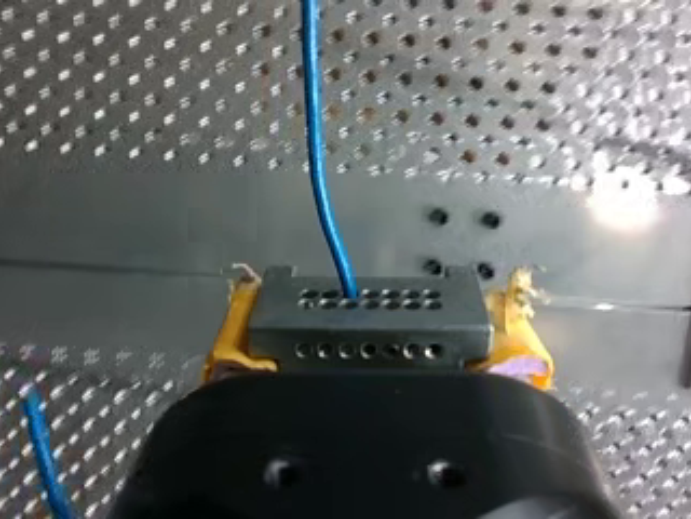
the camera and the dark grey connector at [366, 310] less than 60 millimeters apart?
A. Yes
B. No
Answer: B. No
what depth is pixel [670, 308] at
A. 380 millimeters
B. 234 millimeters
Answer: A. 380 millimeters
Straight-line distance, pixel [394, 390] to the dark grey connector at [366, 310]?
A. 17 millimeters
B. 31 millimeters
Answer: B. 31 millimeters
what is distance between pixel [268, 184] and pixel [294, 27]
A. 180 millimeters
B. 88 millimeters
C. 370 millimeters
Answer: B. 88 millimeters
